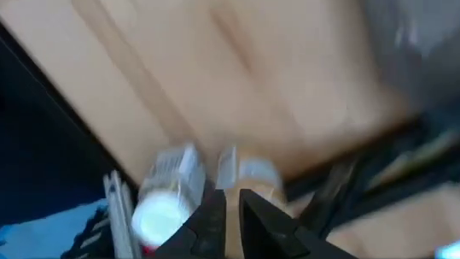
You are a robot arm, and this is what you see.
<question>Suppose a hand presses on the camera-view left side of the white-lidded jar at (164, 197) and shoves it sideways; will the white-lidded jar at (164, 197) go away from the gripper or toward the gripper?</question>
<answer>toward the gripper</answer>
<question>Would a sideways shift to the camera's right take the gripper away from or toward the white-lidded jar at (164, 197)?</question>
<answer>away from</answer>
